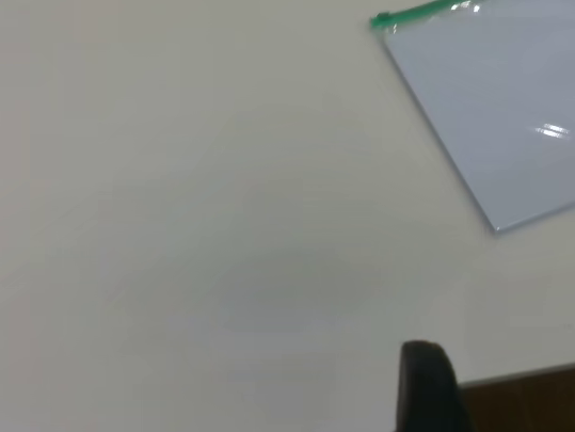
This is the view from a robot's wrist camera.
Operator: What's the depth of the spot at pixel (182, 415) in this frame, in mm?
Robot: 457 millimetres.
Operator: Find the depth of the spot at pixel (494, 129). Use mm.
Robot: 550 millimetres.
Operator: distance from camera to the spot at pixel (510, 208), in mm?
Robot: 516 millimetres.
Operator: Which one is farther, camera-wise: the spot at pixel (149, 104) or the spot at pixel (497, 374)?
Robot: The spot at pixel (149, 104).
